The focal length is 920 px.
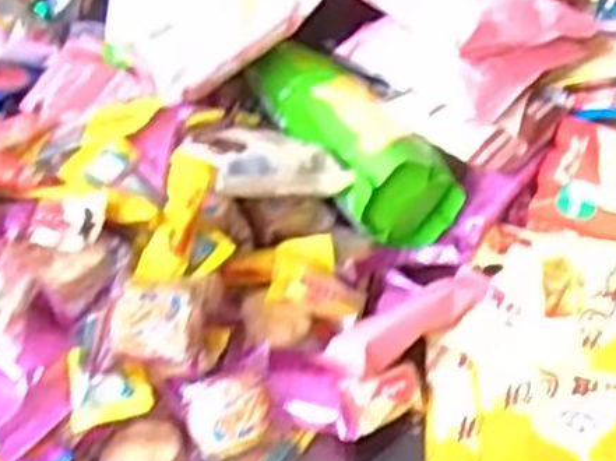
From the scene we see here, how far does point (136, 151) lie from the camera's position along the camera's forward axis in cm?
53.1

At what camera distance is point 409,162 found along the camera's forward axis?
1.792ft

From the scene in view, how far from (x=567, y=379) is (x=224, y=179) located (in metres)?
0.216

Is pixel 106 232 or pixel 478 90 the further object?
pixel 478 90

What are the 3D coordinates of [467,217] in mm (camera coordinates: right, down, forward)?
(103, -9, 587)

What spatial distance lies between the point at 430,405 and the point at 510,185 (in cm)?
15.7

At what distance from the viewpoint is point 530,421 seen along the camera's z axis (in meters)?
0.471

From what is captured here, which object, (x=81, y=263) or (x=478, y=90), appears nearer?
(x=81, y=263)

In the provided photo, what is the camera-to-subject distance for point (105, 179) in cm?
51.9

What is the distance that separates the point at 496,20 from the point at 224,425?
0.292 meters

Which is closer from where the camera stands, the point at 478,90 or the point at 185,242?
the point at 185,242

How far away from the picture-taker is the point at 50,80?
0.742 metres

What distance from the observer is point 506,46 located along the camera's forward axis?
565 millimetres

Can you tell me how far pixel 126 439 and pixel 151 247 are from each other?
0.332 ft

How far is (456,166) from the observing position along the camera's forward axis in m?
0.579

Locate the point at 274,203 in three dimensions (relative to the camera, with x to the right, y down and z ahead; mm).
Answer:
(-19, -16, 562)

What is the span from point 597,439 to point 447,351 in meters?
0.110

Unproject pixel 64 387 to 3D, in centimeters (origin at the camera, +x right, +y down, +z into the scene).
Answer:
(-12.2, 8.0, 48.8)

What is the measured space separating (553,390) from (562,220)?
12.9cm

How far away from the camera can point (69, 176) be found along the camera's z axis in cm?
52.5

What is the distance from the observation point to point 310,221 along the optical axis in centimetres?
57.4
